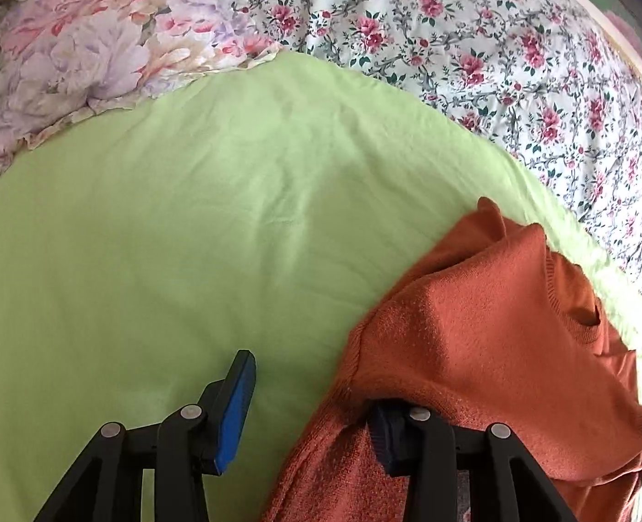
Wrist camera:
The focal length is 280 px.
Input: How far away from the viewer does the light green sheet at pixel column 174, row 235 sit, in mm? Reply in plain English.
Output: It's 147 millimetres away.
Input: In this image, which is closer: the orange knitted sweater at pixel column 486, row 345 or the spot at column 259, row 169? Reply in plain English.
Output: Closer: the orange knitted sweater at pixel column 486, row 345
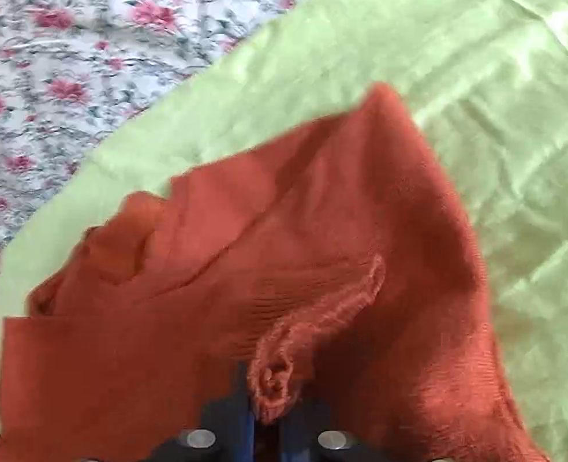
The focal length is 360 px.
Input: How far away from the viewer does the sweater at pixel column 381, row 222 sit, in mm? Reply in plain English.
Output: It's 148 millimetres away.
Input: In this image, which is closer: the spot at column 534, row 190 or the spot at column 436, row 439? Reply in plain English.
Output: Closer: the spot at column 436, row 439
